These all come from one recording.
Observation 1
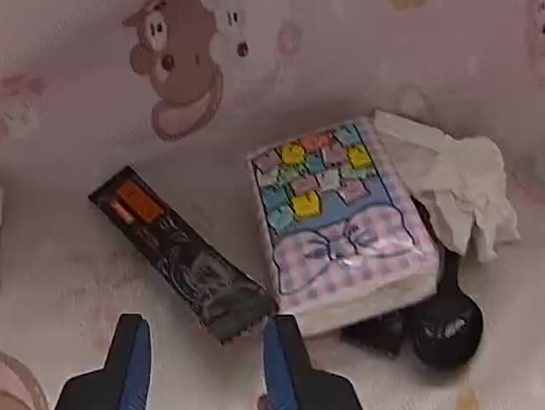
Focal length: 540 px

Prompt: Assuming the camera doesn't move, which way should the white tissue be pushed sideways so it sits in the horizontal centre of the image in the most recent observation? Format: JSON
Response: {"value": "left"}

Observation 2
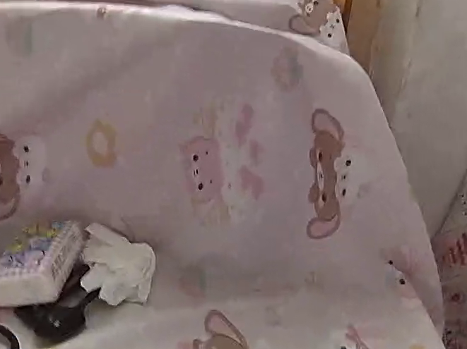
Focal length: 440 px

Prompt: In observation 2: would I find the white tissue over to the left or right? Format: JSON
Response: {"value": "left"}

